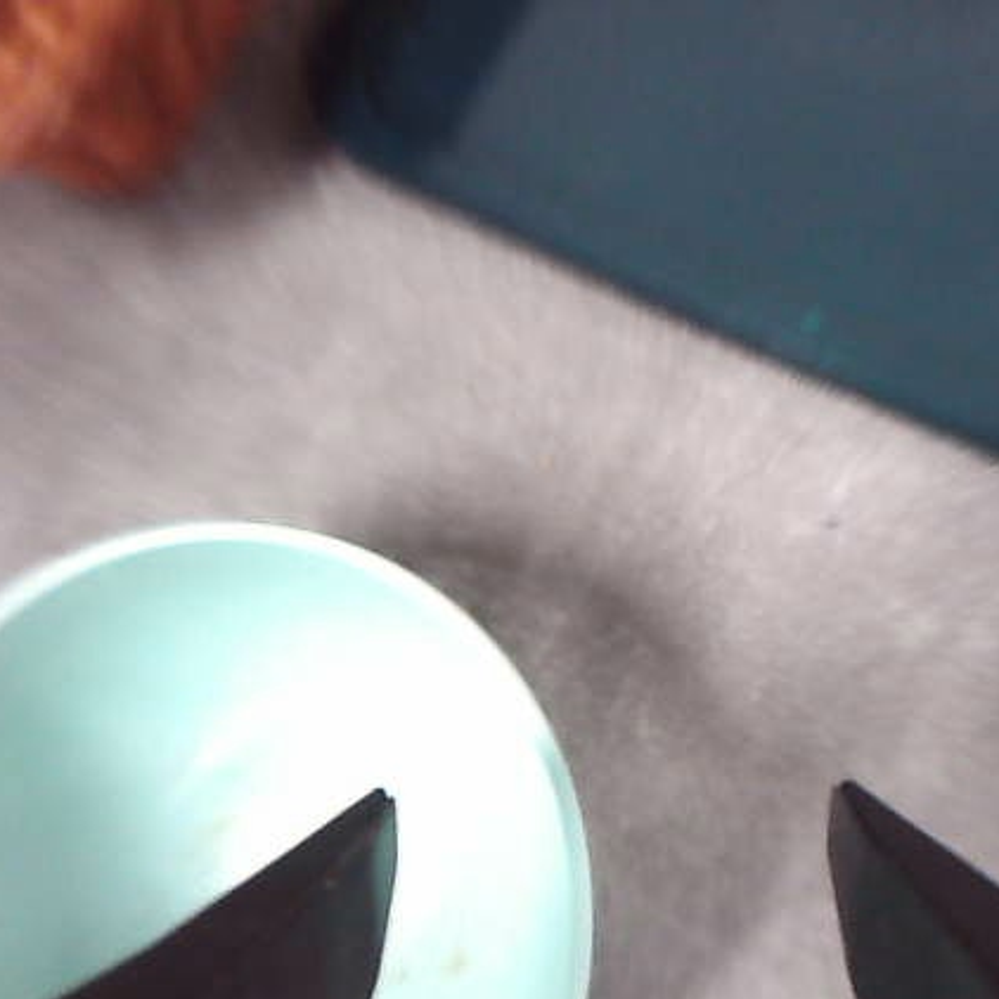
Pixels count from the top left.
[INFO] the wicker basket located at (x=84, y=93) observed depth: 199 millimeters.
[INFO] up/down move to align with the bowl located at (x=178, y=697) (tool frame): Down: 24 millimeters.
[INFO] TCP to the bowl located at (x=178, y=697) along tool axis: 74 millimeters.
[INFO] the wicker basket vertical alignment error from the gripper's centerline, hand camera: Up: 82 millimeters.
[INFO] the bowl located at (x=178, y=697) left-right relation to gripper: Left.
